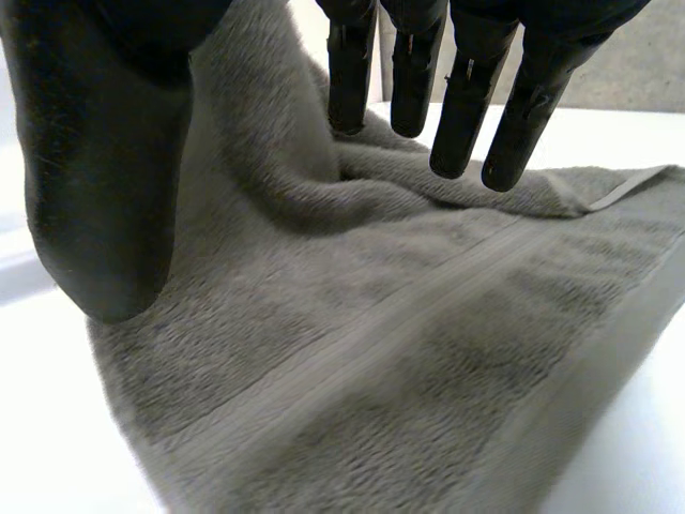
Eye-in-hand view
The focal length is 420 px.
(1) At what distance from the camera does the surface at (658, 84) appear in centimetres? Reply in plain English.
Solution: Somewhere near 57.5 centimetres.
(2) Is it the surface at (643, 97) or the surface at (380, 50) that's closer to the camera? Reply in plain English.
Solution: It's the surface at (643, 97).
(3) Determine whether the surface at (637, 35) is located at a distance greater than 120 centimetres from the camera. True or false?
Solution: false
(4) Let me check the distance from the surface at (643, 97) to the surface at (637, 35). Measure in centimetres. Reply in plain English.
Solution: Around 8.4 centimetres.
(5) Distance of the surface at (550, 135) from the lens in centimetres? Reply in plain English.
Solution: The camera is 55.7 centimetres from the surface at (550, 135).
